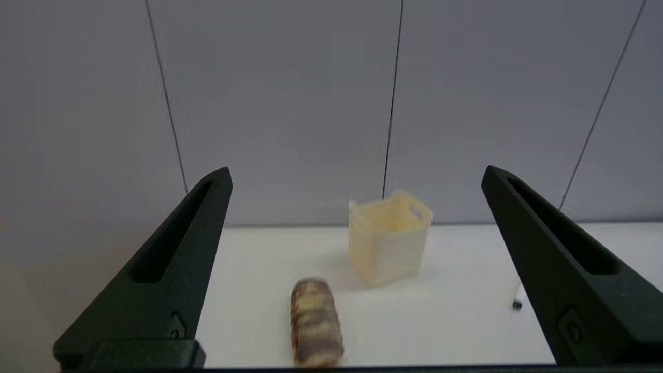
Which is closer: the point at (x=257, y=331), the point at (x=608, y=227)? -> point at (x=257, y=331)
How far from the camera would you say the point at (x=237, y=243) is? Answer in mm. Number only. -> 669
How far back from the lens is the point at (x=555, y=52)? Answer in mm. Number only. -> 577
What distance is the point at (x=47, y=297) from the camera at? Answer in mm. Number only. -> 780
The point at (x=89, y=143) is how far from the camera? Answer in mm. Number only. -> 606
